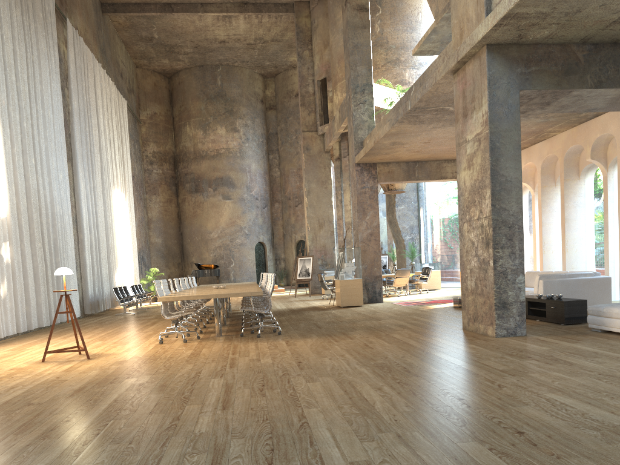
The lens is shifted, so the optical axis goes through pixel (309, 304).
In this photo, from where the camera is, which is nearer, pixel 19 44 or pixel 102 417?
pixel 102 417

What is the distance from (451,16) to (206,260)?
69.5 ft

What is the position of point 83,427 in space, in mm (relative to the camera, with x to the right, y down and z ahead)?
(-1676, 909, 3942)

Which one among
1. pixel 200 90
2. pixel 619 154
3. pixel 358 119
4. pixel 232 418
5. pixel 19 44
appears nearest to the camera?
pixel 232 418

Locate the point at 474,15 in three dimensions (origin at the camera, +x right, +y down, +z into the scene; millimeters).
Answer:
(2229, -3904, 7187)

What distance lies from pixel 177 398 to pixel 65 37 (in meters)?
15.2

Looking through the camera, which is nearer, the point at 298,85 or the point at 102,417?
the point at 102,417

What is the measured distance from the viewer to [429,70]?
9219mm

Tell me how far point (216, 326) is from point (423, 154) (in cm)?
778

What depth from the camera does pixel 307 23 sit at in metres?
21.0

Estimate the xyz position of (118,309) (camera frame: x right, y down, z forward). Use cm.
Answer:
(-682, 17, 1900)

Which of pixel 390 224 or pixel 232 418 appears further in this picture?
pixel 390 224

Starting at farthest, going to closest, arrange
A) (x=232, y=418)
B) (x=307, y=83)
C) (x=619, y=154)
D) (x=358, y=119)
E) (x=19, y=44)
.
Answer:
(x=307, y=83), (x=358, y=119), (x=19, y=44), (x=619, y=154), (x=232, y=418)

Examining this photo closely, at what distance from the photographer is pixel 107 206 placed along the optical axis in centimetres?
1855

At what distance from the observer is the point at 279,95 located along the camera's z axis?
2875cm

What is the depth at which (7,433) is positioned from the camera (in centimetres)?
388

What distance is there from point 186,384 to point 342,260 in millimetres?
46708

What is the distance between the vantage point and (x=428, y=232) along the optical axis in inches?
1263

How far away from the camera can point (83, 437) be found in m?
3.68

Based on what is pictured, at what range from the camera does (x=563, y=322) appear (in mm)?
8044

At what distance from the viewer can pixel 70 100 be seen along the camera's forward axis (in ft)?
50.7

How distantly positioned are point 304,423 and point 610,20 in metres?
6.23

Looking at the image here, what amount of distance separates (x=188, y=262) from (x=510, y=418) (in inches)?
1030
